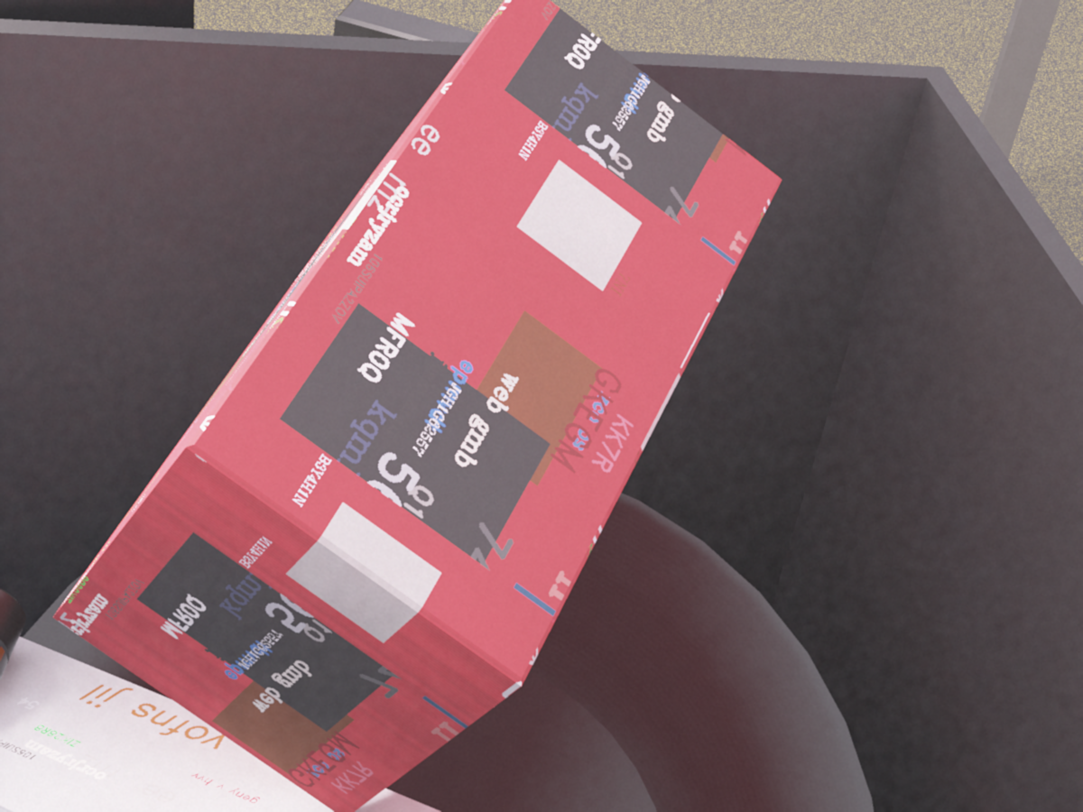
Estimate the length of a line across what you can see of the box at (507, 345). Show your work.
Physical span: about 15.0 cm
Edge pixels: (226, 736), (682, 103)
Span in the image = sqrt((682 - 226)^2 + (736 - 103)^2) = 780 px
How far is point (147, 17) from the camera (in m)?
0.52
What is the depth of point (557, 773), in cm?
47.8
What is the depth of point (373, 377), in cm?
34.6
